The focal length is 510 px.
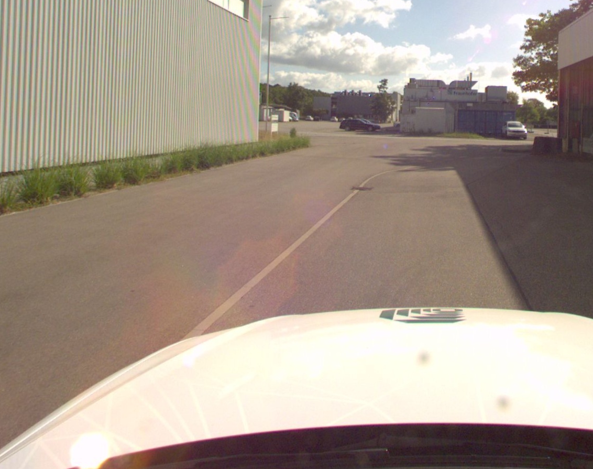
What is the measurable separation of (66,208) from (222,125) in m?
12.8

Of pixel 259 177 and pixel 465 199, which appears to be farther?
pixel 259 177

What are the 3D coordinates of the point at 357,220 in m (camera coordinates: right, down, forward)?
(0.99, -0.20, 8.15)

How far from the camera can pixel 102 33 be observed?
1367 cm

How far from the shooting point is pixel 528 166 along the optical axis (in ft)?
51.1

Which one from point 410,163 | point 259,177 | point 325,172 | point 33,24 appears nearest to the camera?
point 33,24

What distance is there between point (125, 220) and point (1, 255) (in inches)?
78.9

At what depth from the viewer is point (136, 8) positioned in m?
14.8

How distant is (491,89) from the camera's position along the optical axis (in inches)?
2072

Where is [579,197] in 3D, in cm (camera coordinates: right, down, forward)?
(551, -58, 914)

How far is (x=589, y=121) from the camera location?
20.8m

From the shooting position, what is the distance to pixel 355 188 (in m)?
12.0

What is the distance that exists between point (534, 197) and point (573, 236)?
3.25 meters

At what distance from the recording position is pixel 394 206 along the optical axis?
30.2 feet

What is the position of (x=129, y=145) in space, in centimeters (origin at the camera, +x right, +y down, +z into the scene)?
(-448, -252, 1543)

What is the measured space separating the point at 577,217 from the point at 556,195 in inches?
91.9

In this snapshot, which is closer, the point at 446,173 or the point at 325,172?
the point at 446,173

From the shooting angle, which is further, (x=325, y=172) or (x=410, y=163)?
(x=410, y=163)

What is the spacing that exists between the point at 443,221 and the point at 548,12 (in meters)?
29.7

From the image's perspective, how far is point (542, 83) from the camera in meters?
28.3

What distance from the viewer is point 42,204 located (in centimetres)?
902

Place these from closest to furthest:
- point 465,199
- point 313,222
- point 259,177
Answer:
1. point 313,222
2. point 465,199
3. point 259,177

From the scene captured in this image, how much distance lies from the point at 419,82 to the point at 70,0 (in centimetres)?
4814
